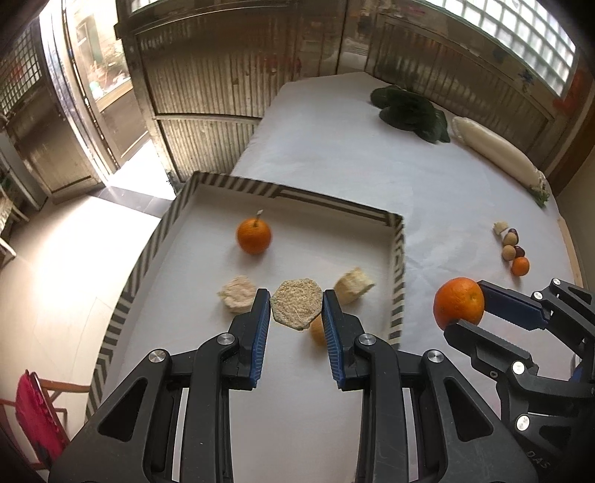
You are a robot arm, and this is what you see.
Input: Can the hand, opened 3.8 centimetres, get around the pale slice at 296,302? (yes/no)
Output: yes
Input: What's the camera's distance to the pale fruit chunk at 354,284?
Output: 17.4 centimetres
